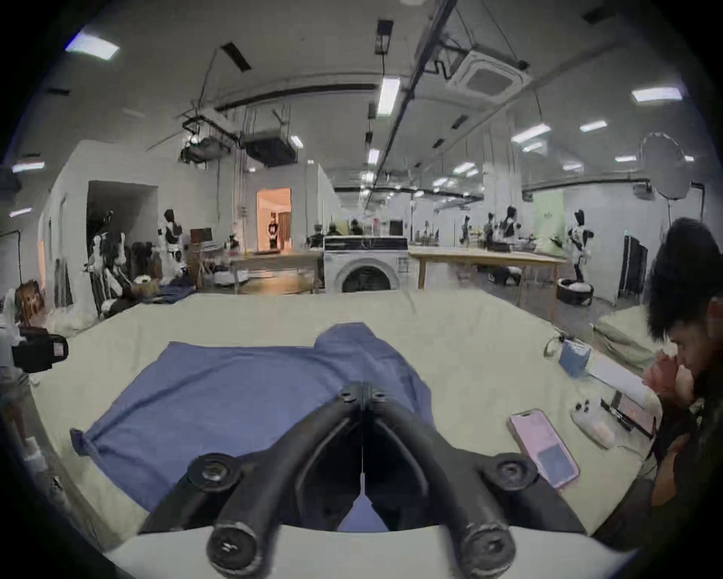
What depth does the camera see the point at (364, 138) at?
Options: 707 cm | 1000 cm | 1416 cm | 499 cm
707 cm
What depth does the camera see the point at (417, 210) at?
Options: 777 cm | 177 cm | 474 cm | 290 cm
777 cm
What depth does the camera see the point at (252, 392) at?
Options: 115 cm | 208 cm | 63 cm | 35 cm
35 cm
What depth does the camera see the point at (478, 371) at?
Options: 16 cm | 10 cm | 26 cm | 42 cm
42 cm
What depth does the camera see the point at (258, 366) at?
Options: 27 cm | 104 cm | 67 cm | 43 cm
43 cm
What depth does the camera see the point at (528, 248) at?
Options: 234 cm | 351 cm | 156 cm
351 cm
